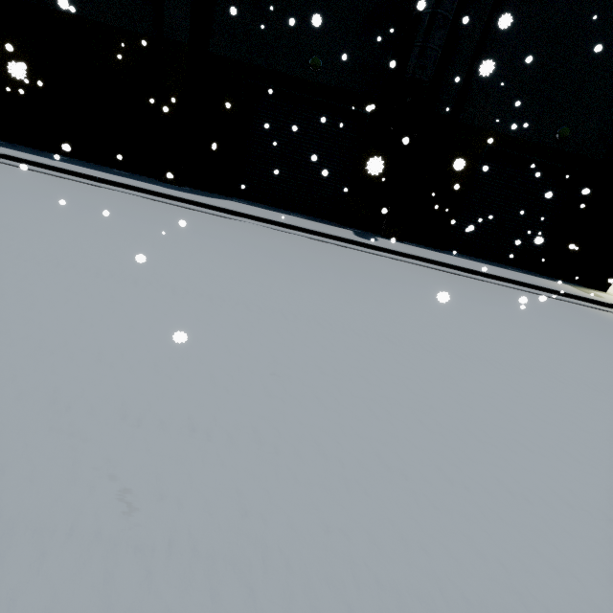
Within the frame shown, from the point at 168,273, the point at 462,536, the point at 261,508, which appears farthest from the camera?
the point at 168,273

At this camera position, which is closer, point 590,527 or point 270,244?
point 590,527

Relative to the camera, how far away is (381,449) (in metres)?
3.18

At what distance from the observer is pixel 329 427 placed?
3.29 m

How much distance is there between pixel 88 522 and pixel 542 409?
5.61 metres

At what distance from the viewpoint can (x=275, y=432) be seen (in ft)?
10.0

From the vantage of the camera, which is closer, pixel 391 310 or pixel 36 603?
pixel 36 603

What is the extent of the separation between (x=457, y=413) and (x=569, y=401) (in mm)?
2491

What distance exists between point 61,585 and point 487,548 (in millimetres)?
3006

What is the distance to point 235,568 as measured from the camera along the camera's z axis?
2014mm

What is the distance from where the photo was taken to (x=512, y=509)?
2.92 m

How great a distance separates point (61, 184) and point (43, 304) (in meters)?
8.35

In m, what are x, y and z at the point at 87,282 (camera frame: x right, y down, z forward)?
(-3.44, -0.38, 4.82)

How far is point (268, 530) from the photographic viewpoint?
225cm

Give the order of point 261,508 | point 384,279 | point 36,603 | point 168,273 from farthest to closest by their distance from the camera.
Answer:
point 384,279
point 168,273
point 261,508
point 36,603

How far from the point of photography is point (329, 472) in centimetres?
280

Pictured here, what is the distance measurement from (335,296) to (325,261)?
2.60 metres

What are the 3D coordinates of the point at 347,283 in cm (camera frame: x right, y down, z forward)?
(102, -56, 766)

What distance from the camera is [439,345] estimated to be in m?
5.74

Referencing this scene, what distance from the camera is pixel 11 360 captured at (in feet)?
10.2

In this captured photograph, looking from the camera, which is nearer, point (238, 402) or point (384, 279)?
point (238, 402)

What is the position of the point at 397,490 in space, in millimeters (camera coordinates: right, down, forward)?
(834, 1681, 2795)

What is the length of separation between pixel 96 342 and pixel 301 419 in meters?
2.58
